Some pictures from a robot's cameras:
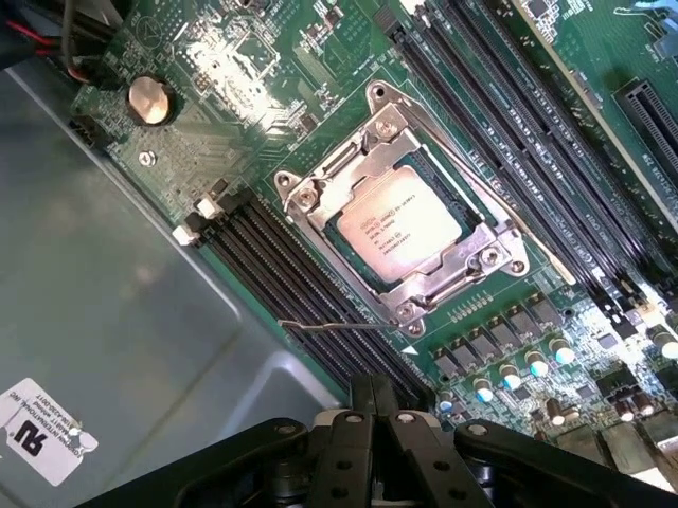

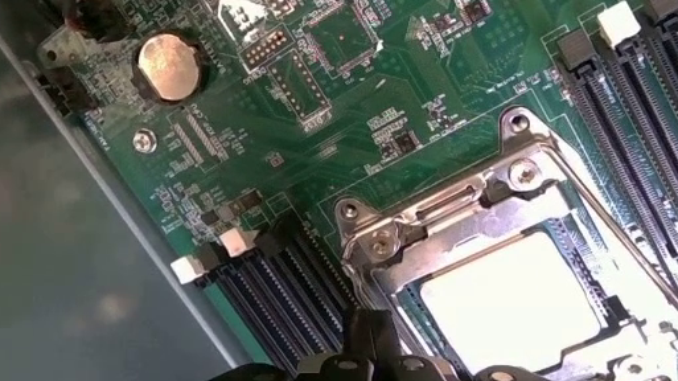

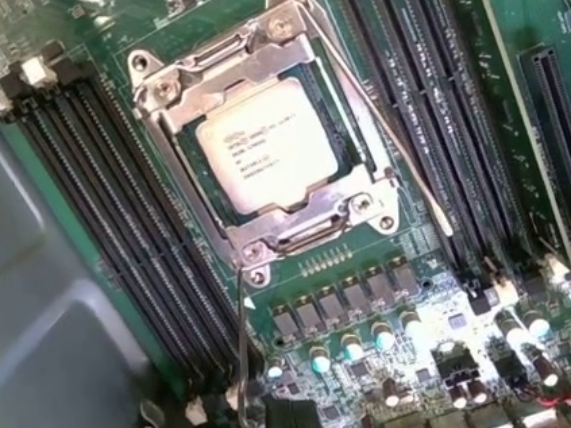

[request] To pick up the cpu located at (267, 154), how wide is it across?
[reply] 4.3 cm
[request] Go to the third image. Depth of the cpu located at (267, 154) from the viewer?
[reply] 19.4 cm
